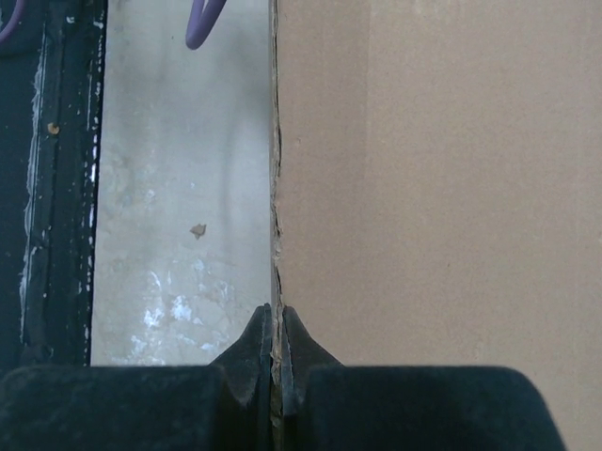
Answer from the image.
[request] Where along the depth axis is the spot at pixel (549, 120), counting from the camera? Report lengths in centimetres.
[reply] 25.0 cm
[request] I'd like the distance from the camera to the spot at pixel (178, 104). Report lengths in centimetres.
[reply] 42.4 cm
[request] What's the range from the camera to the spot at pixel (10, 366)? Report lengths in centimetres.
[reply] 36.7 cm
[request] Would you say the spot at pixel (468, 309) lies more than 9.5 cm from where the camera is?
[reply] Yes
